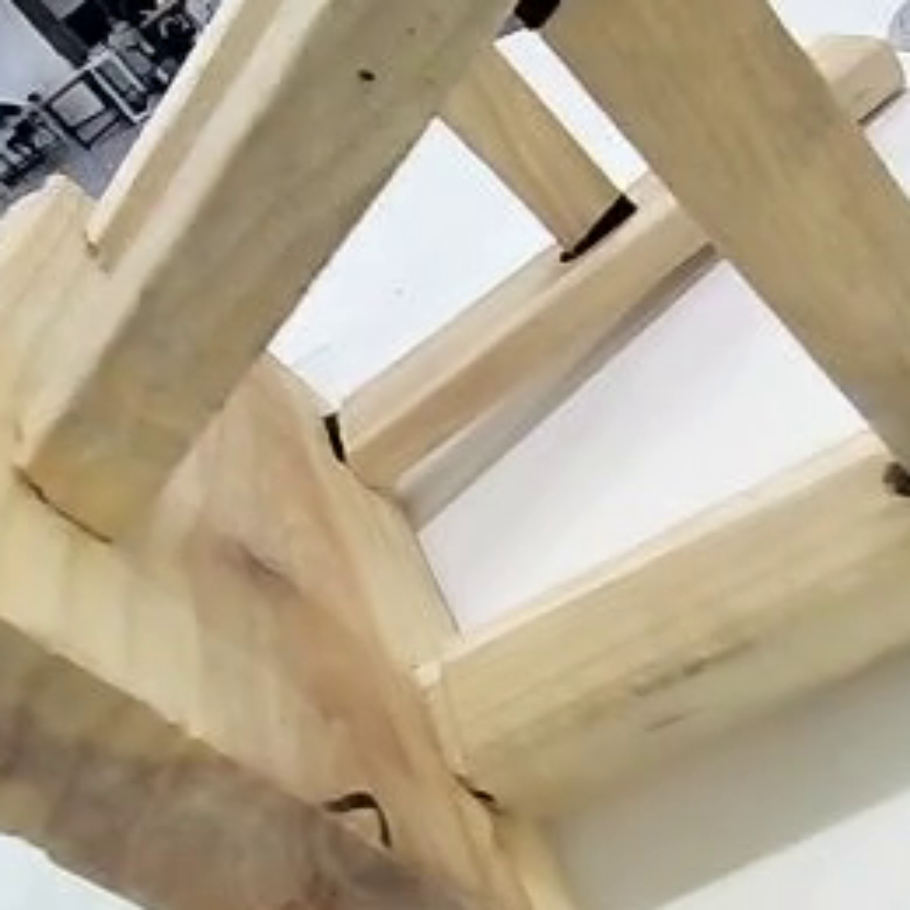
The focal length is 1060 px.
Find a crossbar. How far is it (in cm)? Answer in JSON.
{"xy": [796, 190], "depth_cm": 14.5}
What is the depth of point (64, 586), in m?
0.13
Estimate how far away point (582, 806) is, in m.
0.19
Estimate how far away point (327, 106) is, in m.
0.13
